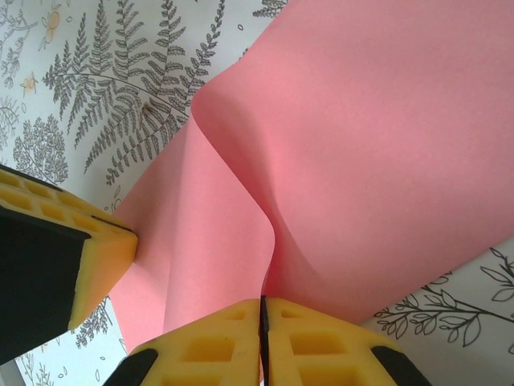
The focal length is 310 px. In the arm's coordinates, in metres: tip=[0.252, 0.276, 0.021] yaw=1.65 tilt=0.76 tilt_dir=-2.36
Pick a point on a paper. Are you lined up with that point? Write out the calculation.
Paper: at (385, 144)
Spot straight below the gripper: (278, 305)
Gap right in the picture ≈ 0.037 m
Gap up in the picture ≈ 0.047 m
Picture right, in the arm's axes = (cos(yaw), sin(yaw)) = (cos(1.65), sin(1.65)) = (-0.079, 0.997)
Picture up, in the arm's axes = (-sin(yaw), cos(yaw)) = (-0.997, -0.079)
Move = gap right · picture right + gap up · picture up = 0.037 · (-0.079, 0.997) + 0.047 · (-0.997, -0.079) = (-0.050, 0.033) m
Target = tip + move = (0.252, 0.276) + (-0.050, 0.033) = (0.202, 0.309) m
Length of the move = √((-0.050)² + 0.033²) = 0.060 m
Lined up (within 0.02 m)? 0.060 ≥ 0.02, so no
